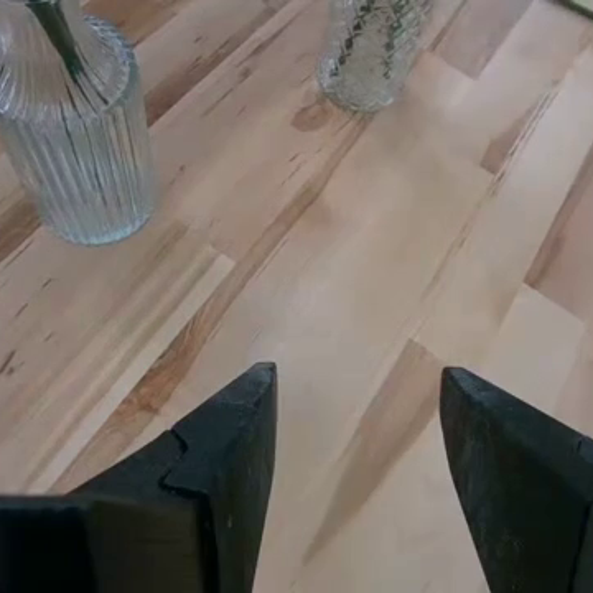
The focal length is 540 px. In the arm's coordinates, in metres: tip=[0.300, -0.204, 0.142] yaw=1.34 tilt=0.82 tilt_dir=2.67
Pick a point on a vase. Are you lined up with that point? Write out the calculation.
Vase: at (53, 58)
Where the gripper would land if it went straight down: (264, 478)
Gap right in the image ≈ -0.092 m
Gap up in the image ≈ 0.120 m
Image right, in the arm's axes = (cos(yaw), sin(yaw)) = (cos(1.34), sin(1.34)) = (0.229, 0.973)
Image up, in the arm's axes = (-sin(yaw), cos(yaw)) = (-0.973, 0.229)
Move = gap right × image right + gap up × image up = -0.092 × (0.229, 0.973) + 0.120 × (-0.973, 0.229) = (-0.138, -0.062) m
Target = tip + move = (0.300, -0.204) + (-0.138, -0.062) = (0.162, -0.266) m
Length of the move = √((-0.138)² + (-0.062)²) = 0.151 m
Lined up (within 0.02 m)? 0.151 ≥ 0.02, so no
